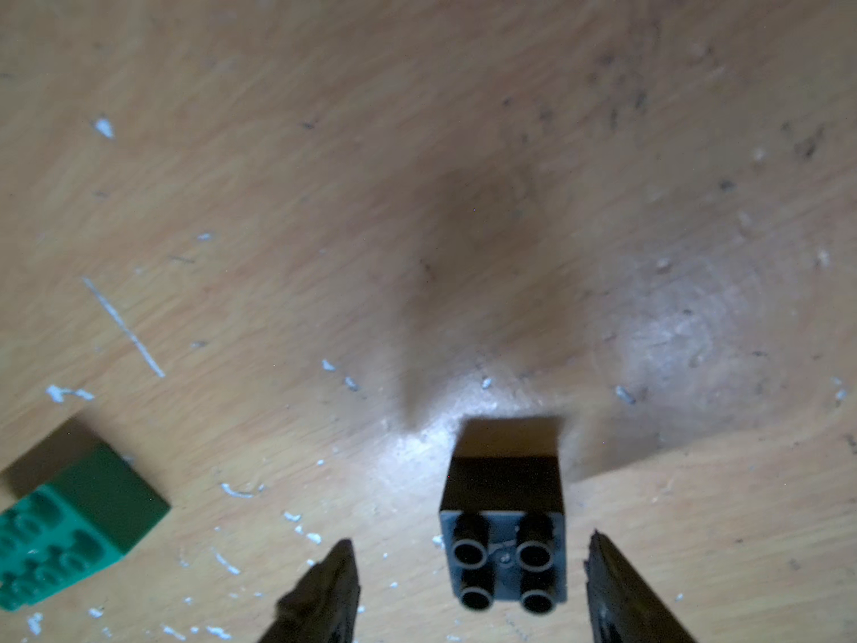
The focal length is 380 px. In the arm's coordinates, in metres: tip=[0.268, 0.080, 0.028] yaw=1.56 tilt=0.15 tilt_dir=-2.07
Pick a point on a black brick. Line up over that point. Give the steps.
Black brick: at (503, 557)
Spot straight below the gripper: (464, 558)
Error right in the picture ≈ 0.010 m
Error up in the picture ≈ 0.000 m
Picture right, in the arm's axes = (cos(yaw), sin(yaw)) = (cos(1.56), sin(1.56)) = (0.011, 1.000)
Picture up, in the arm's axes = (-sin(yaw), cos(yaw)) = (-1.000, 0.011)
Move = error right · picture right + error up · picture up = 0.010 · (0.011, 1.000) + 0.000 · (-1.000, 0.011) = (0.000, 0.010) m
Goal = tip + move = (0.268, 0.080) + (0.000, 0.010) = (0.268, 0.090) m
Distance to move = √(0.000² + 0.010²) = 0.010 m
Lined up before moving (within 0.02 m)? 0.010 < 0.02, so yes
